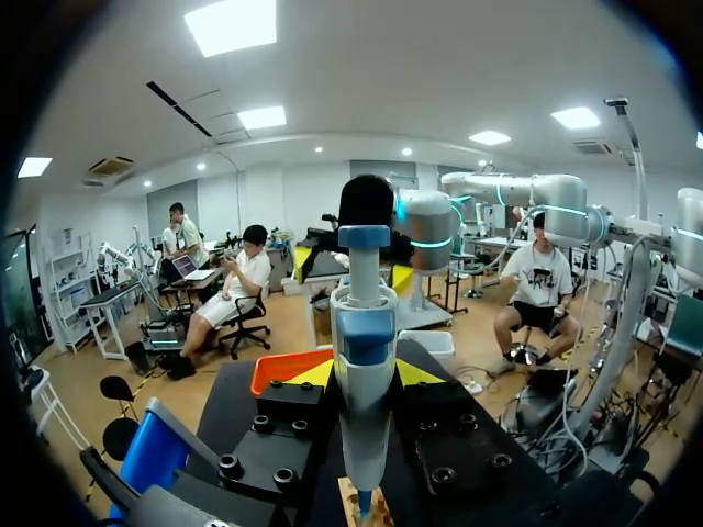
Distance, the surface at x=479, y=230 to the surface at x=495, y=152? I need it in centimeters.
189

Let me know the depth of the surface at x=253, y=298. I need it in centimeters.
199

I need the actual distance from the surface at x=448, y=83 to the orange plastic tray seen at x=288, y=367, not the on-screen one. I need it in centimeters.
280

